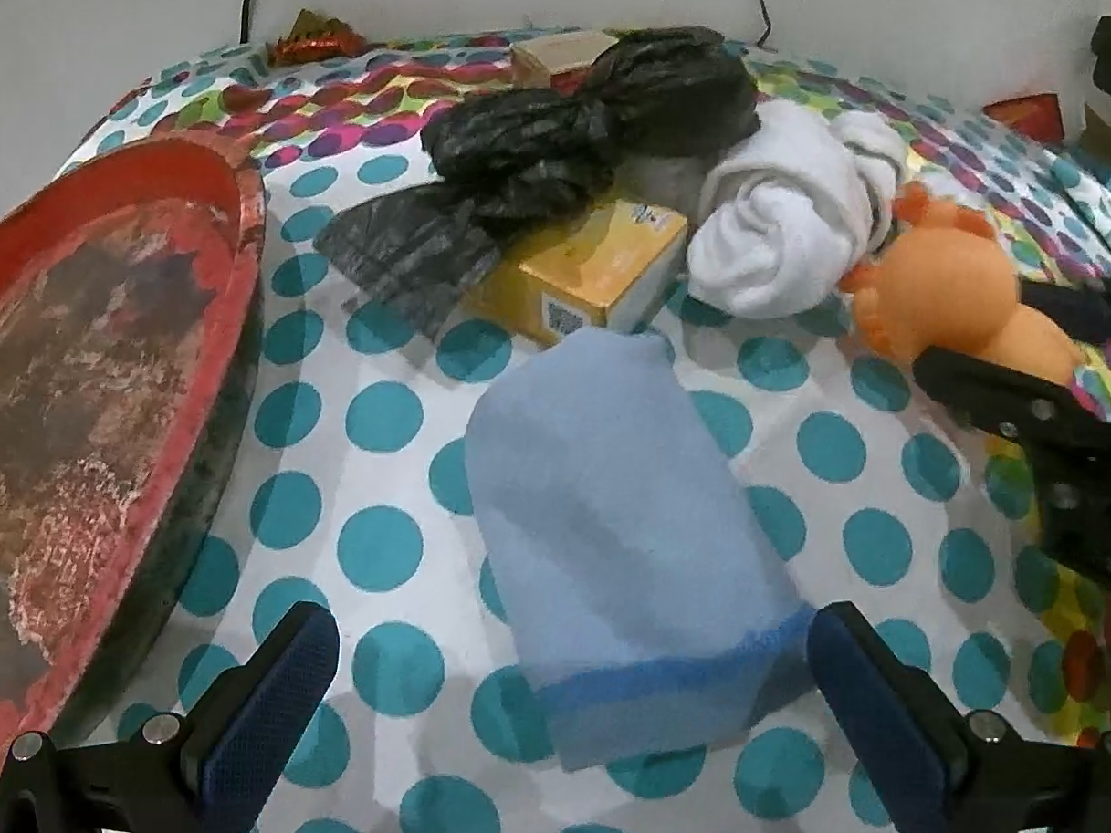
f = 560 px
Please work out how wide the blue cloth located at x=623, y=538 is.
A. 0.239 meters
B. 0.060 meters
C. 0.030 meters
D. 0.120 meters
B
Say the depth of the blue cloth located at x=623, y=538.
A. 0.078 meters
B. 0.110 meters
B
